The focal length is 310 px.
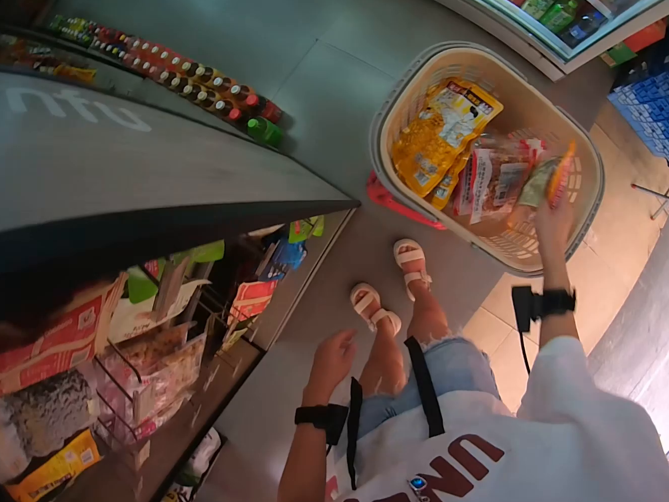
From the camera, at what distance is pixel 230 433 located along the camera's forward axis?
145.8cm

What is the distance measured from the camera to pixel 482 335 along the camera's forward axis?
1228 millimetres

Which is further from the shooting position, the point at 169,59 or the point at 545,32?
the point at 169,59

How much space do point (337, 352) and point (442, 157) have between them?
376mm

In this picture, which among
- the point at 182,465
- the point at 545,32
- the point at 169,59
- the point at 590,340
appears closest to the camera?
the point at 182,465

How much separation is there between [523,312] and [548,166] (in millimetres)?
244

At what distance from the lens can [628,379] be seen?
135.4cm

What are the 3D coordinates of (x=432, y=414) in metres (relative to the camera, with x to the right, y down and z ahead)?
(0.137, 0.243, 0.393)

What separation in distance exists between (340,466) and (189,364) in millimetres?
334

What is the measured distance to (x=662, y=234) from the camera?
111.5cm

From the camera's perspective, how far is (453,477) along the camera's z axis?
19.3cm

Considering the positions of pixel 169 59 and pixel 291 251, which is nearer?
pixel 291 251

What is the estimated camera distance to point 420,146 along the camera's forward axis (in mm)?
544

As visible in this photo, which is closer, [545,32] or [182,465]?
[182,465]

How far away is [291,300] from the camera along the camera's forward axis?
1111mm

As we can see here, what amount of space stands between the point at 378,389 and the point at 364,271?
613mm

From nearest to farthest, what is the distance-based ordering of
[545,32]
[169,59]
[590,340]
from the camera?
1. [545,32]
2. [169,59]
3. [590,340]

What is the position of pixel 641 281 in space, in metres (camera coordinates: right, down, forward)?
(1.908, 0.170, 1.206)

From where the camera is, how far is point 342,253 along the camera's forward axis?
1.22 metres

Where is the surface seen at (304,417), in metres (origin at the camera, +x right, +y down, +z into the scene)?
(-0.051, 0.238, 0.400)

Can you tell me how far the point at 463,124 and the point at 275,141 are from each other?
2.621ft

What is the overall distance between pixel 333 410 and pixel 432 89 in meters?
0.62

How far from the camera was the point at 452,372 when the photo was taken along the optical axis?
18.32 inches
